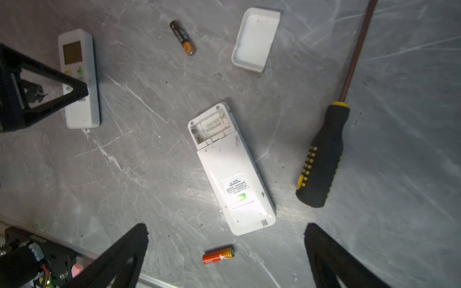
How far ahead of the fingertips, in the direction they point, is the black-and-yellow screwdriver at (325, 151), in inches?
2.5 inches.
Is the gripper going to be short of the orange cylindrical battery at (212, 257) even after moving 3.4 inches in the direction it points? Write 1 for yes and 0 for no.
0
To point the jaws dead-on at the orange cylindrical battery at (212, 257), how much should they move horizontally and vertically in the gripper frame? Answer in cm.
Left: 1.5 centimeters; down: 12.8 centimeters.
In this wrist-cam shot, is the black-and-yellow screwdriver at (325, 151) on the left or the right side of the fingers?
Right.
